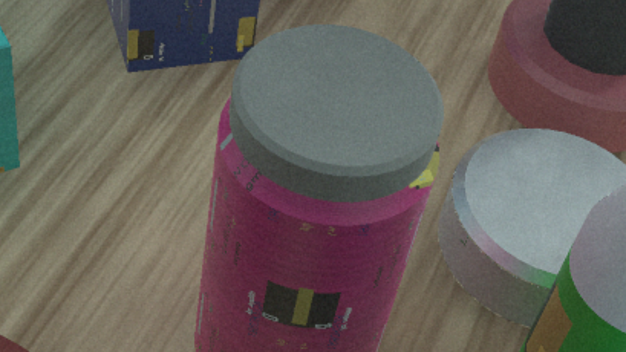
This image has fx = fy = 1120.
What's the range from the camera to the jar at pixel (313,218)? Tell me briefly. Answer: Approximately 12.5 inches.
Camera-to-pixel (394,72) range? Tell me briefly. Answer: Estimated at 13.1 inches.
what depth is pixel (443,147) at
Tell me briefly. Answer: It's about 20.1 inches away.
